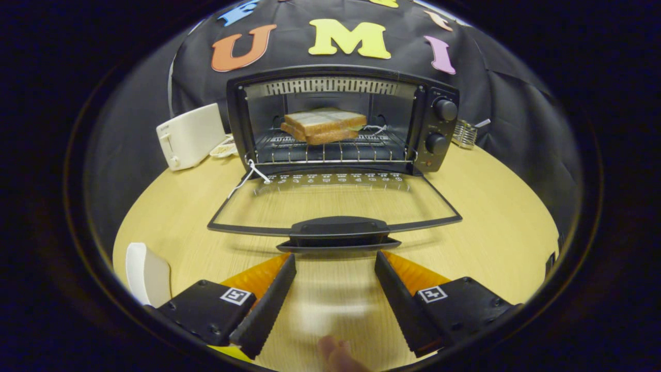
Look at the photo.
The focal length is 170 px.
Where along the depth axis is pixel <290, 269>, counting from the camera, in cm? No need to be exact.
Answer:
13 cm
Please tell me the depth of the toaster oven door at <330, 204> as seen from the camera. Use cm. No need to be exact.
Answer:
22 cm
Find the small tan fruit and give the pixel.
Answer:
not in view
